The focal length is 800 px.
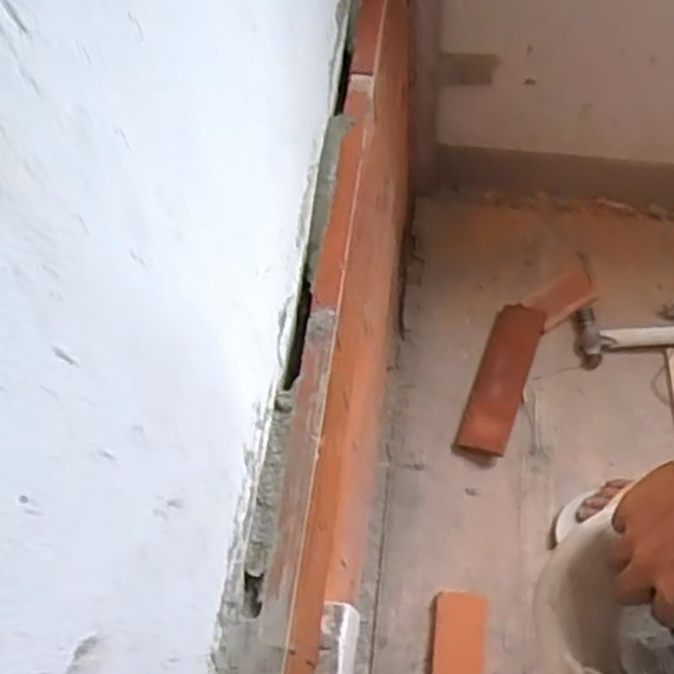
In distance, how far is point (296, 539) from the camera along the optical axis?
0.53 metres

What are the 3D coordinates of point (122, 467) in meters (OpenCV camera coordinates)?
(-0.081, 0.050, 0.313)

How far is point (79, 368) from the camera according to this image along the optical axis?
0.27 metres

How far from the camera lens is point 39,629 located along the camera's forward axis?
0.857 feet

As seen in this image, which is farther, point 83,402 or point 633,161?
point 633,161

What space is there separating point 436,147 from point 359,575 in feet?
2.09

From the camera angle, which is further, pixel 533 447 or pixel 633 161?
pixel 633 161

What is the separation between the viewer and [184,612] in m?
0.41

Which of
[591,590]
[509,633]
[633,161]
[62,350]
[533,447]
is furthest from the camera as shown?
[633,161]

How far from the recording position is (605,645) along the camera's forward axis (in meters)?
0.55

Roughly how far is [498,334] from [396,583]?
1.285 ft

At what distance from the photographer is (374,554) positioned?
3.534 ft

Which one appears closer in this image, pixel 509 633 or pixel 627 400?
pixel 509 633

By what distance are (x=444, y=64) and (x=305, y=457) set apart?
711mm

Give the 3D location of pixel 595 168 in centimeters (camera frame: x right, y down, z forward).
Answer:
(40.0, -25.9, 123.0)

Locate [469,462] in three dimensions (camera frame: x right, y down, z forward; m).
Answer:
(0.184, 0.174, 1.086)

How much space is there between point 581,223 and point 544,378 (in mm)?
259

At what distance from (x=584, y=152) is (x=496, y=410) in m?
0.42

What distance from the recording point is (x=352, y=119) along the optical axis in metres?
0.69

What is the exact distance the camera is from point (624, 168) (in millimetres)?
1219

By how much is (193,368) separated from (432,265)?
836 millimetres

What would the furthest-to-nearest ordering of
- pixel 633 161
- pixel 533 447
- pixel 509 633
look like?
pixel 633 161 > pixel 533 447 > pixel 509 633

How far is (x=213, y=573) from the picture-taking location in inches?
18.21
